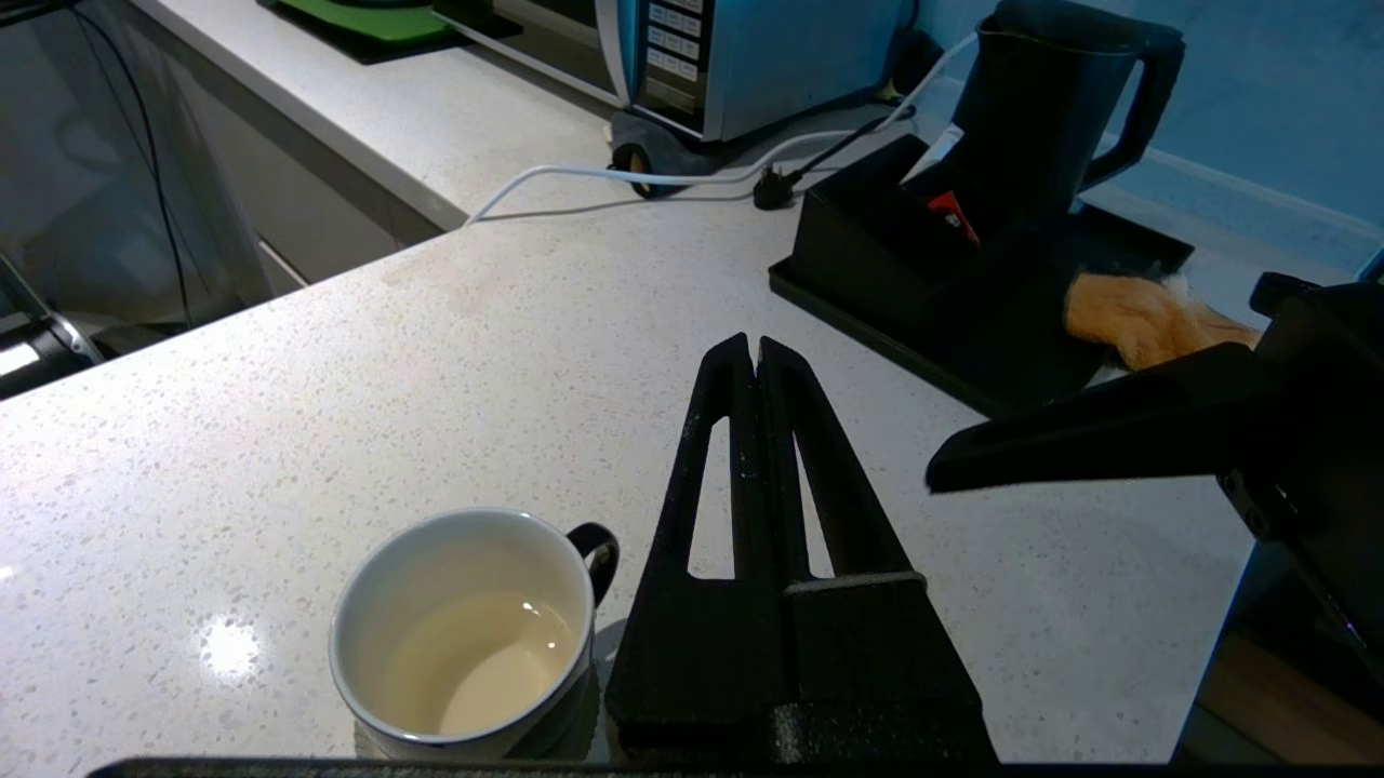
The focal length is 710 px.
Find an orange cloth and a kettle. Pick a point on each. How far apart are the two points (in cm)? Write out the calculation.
Orange cloth: pixel (1134, 320), depth ≈ 53.8 cm
Kettle: pixel (1037, 98), depth ≈ 55.9 cm
Offset in the image plane ≈ 19.1 cm
Depth offset = 55.9 - 53.8 = 2.1 cm
Straight-line distance = √(offset in the image plane² + depth offset²) = √(19.1² + 2.1²) = 19.2 cm
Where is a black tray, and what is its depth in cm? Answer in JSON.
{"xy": [972, 358], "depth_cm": 52.8}
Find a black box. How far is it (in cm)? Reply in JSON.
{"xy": [875, 239], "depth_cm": 49.4}
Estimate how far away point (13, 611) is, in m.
0.329
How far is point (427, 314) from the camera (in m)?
0.510
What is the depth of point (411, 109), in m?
0.764
